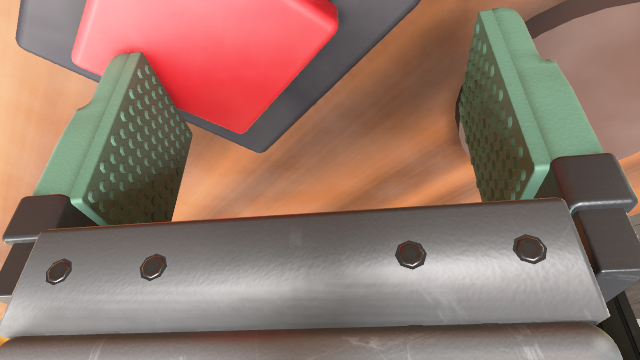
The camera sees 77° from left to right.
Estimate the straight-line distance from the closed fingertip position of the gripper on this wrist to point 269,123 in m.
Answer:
0.038

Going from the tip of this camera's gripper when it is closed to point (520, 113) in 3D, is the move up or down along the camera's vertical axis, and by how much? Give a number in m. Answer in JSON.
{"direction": "down", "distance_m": 0.017}

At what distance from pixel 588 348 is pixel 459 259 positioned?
0.019m

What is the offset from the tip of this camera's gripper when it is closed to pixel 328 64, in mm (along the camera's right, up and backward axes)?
(5, 8, -7)

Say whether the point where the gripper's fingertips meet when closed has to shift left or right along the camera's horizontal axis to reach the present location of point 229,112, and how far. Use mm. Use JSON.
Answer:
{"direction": "left", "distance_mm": 29}

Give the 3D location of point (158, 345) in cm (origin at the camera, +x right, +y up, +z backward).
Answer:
(-2.4, -2.5, -6.0)

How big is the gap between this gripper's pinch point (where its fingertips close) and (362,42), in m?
0.020

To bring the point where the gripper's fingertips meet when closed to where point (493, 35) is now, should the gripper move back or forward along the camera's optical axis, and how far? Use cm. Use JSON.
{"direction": "back", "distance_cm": 2.8}

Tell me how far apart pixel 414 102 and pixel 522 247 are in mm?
124

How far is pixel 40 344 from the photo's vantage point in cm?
6.4

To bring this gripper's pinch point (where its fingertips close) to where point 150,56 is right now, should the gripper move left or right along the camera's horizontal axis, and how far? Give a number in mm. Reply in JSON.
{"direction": "left", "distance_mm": 48}

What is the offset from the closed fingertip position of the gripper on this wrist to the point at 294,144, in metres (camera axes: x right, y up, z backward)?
(-0.010, -0.013, -0.074)

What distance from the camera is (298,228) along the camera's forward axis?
69 millimetres

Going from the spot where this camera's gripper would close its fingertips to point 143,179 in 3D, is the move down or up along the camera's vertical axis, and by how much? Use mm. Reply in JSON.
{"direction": "down", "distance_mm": 31}

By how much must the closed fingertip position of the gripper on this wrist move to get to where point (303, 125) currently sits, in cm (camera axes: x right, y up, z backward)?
(-0.5, -0.5, -6.2)

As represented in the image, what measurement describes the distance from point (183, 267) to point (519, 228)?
0.181 feet

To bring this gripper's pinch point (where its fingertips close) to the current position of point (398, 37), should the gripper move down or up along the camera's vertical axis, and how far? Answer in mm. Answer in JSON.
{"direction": "up", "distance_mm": 22}

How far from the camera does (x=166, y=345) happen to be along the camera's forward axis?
2.37 inches

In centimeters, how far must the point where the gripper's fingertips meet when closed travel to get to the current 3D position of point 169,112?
4.7

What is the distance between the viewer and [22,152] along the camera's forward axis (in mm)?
212
